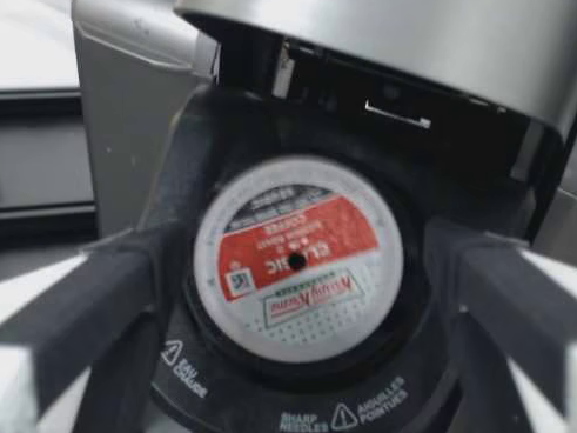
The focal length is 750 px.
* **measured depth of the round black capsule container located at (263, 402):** 179 mm
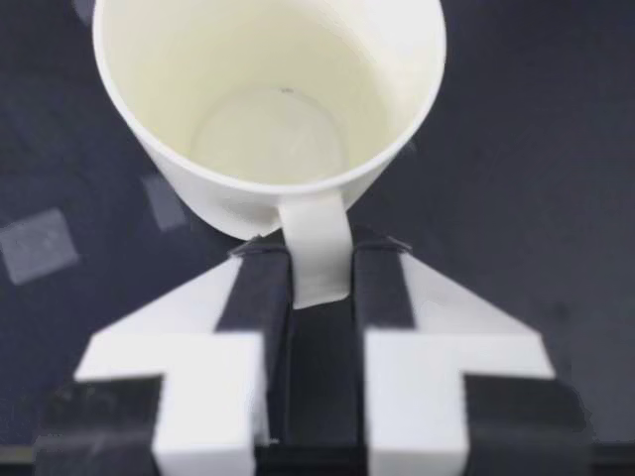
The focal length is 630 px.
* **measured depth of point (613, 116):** 244 mm
